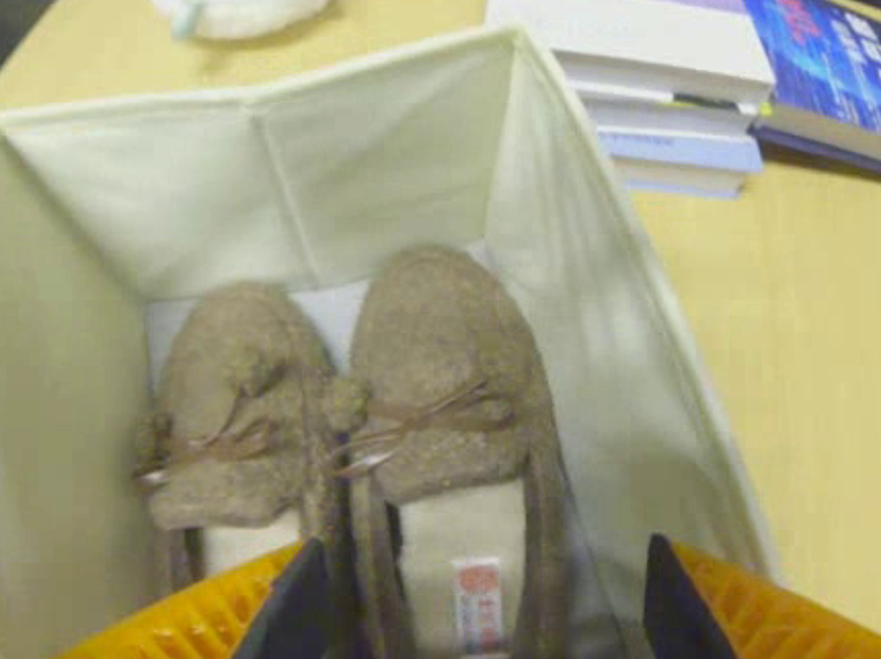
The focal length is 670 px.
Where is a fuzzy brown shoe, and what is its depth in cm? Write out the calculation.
Pixel: (448, 450)
Opposite edges: (352, 506), (566, 481)
Size in the image = sqrt((566 - 352)^2 + (506 - 481)^2) = 215 px
Actual size ≈ 8.7 cm
Distance from the camera = focal length * actual size / size in the image = 670 * 8.7 / 215 = 27.1 cm
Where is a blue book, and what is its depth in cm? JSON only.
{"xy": [877, 105], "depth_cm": 39.9}
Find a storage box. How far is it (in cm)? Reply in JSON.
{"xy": [138, 198], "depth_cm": 22.9}
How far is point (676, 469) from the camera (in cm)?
18.3
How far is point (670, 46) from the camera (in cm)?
33.8
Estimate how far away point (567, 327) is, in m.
0.247
